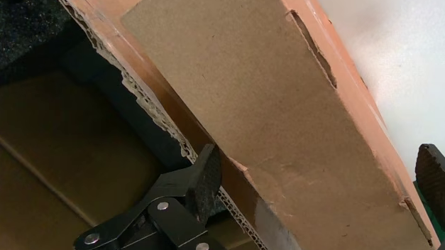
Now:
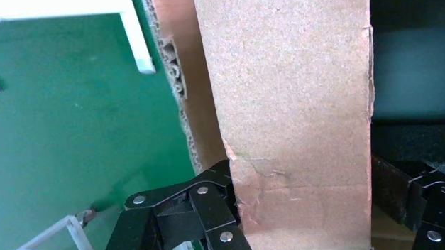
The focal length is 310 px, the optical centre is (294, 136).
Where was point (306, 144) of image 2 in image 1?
moved
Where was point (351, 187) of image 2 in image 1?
moved
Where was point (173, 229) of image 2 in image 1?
on the gripper
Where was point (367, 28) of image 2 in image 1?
moved
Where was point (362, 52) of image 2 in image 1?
moved
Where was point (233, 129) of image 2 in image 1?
moved
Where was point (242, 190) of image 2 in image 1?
moved
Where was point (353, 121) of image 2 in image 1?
moved
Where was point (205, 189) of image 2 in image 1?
on the gripper
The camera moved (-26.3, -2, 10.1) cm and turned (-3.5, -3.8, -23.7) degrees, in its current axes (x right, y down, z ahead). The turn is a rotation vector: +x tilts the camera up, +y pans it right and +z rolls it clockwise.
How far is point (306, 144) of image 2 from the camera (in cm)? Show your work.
In image 1: it moved, so can't triangulate
Depth ≈ 11.9 cm
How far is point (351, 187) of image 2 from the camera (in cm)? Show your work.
In image 1: it moved, so can't triangulate
Depth ≈ 12.4 cm
